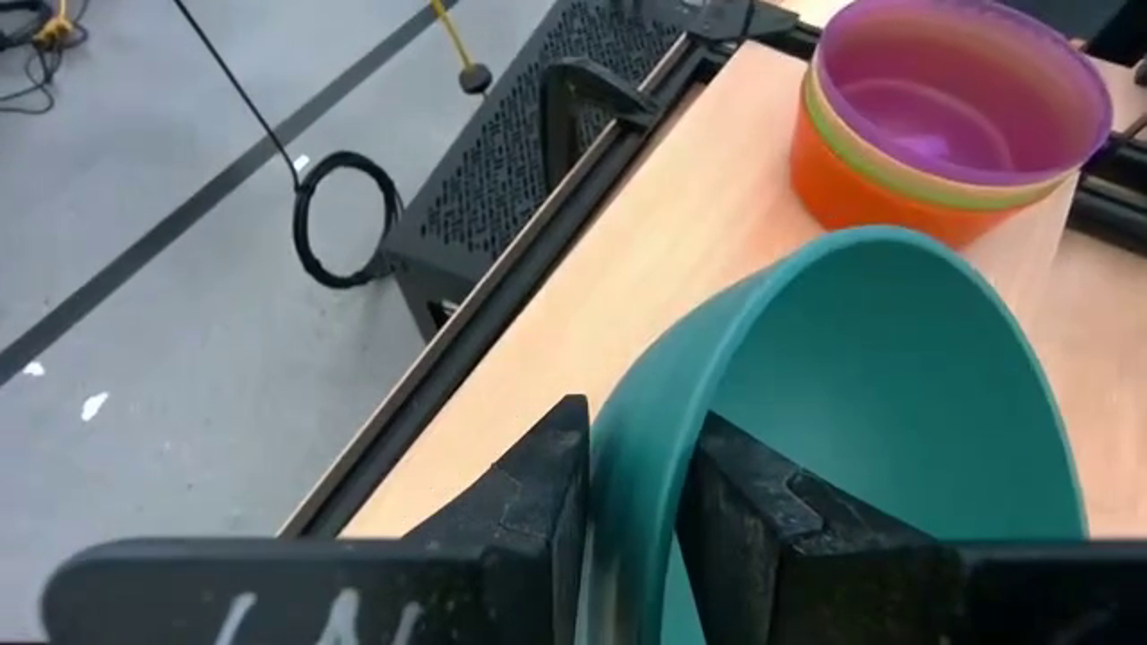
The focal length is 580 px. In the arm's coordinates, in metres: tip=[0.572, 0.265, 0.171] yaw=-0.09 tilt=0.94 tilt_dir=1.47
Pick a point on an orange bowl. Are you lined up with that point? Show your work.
Orange bowl: at (862, 203)
Where the gripper would land if lowered vertically: (631, 429)
Gap right in the picture ≈ 0.118 m
Gap up in the picture ≈ 0.144 m
Picture right, in the arm's axes = (cos(yaw), sin(yaw)) = (cos(-0.09), sin(-0.09)) = (0.996, -0.090)
Picture up, in the arm's axes = (-sin(yaw), cos(yaw)) = (0.090, 0.996)
Move = gap right · picture right + gap up · picture up = 0.118 · (0.996, -0.090) + 0.144 · (0.090, 0.996) = (0.130, 0.133) m
Target = tip + move = (0.572, 0.265) + (0.130, 0.133) = (0.702, 0.398) m
Distance to move = √(0.130² + 0.133²) = 0.186 m
Lined up (within 0.02 m)? 0.186 ≥ 0.02, so no
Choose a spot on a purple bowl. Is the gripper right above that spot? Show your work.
Purple bowl: at (948, 99)
Where the gripper would land if lowered vertically: (631, 429)
Gap right in the picture ≈ 0.178 m
Gap up in the picture ≈ 0.213 m
Picture right, in the arm's axes = (cos(yaw), sin(yaw)) = (cos(-0.09), sin(-0.09)) = (0.996, -0.090)
Picture up, in the arm's axes = (-sin(yaw), cos(yaw)) = (0.090, 0.996)
Move = gap right · picture right + gap up · picture up = 0.178 · (0.996, -0.090) + 0.213 · (0.090, 0.996) = (0.196, 0.196) m
Target = tip + move = (0.572, 0.265) + (0.196, 0.196) = (0.768, 0.461) m
Distance to move = √(0.196² + 0.196²) = 0.277 m
Lined up (within 0.02 m)? 0.277 ≥ 0.02, so no
